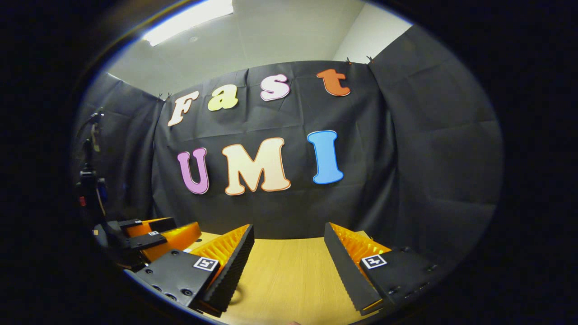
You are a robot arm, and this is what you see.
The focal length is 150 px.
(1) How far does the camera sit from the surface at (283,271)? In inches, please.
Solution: 17.0 inches
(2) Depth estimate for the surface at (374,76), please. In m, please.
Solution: 0.767 metres
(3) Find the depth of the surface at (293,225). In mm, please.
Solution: 750 millimetres
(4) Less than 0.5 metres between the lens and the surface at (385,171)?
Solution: no
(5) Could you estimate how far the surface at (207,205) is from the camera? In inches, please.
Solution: 29.8 inches
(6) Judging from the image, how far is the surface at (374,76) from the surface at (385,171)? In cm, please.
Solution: 83.9 centimetres
